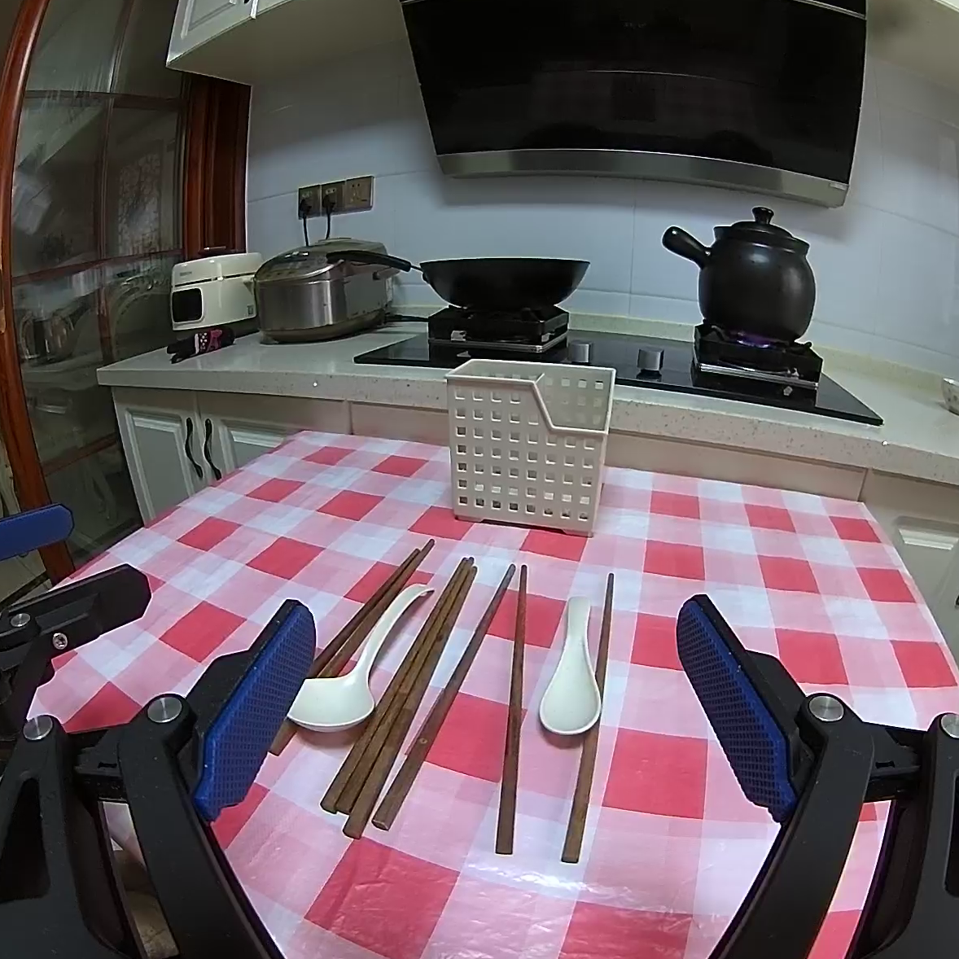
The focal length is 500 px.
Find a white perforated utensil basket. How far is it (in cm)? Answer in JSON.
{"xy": [527, 426], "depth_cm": 44.2}
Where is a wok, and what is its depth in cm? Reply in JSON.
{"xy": [464, 282], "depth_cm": 79.7}
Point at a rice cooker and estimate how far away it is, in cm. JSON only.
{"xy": [211, 286], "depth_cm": 104.1}
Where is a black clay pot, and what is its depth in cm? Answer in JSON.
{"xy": [759, 279], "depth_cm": 66.0}
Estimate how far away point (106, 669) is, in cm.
27.1
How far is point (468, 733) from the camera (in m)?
0.265
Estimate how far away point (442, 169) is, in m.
1.004
